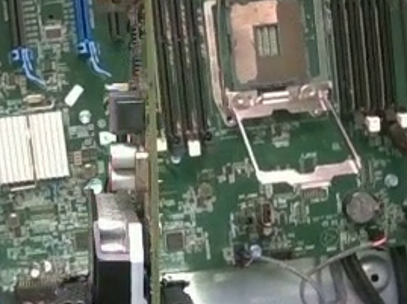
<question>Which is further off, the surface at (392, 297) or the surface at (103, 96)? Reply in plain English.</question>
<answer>The surface at (392, 297) is farther.</answer>
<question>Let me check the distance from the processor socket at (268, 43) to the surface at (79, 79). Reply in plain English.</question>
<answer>About 12.4 cm apart.</answer>
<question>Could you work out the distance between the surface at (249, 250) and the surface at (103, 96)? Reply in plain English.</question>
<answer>Somewhere around 13.7 cm.</answer>
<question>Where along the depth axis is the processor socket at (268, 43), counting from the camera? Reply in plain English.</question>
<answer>It's 39.4 cm away.</answer>
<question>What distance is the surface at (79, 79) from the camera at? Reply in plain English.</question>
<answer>That's 36.9 cm.</answer>
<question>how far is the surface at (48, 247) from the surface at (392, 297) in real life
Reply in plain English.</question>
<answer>It's about 24.3 cm.</answer>
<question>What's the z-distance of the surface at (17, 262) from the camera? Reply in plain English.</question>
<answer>Depth: 37.0 cm.</answer>
